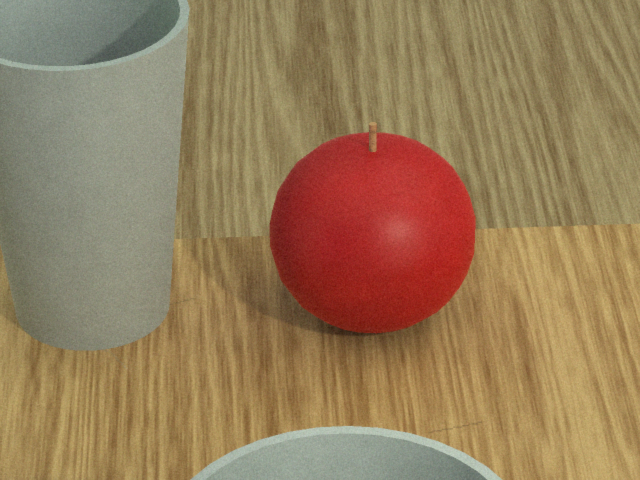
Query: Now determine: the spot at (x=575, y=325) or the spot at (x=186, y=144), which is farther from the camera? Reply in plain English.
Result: The spot at (x=186, y=144) lies farther out.
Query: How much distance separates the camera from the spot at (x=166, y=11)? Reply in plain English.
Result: Estimated at 30 in.
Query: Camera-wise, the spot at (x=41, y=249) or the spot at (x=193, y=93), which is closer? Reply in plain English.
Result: Closer: the spot at (x=41, y=249)
